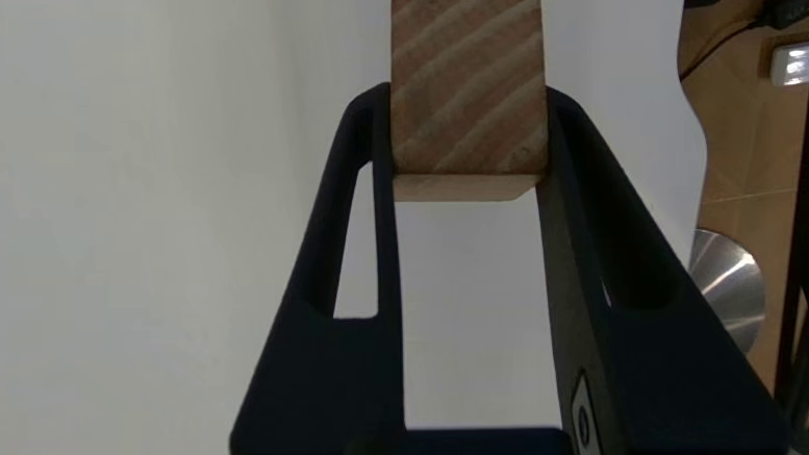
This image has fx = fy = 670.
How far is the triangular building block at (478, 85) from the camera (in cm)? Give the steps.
Actual size: about 2.4 cm
Opposite edges: (390, 85), (546, 85)
Size in the image = 546 - 390 = 156 px
Depth = focal length * actual size / size in the image = 670 * 2.4 / 156 = 10.3 cm
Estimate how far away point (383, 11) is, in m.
0.27
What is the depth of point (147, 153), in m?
0.28
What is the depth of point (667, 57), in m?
0.30
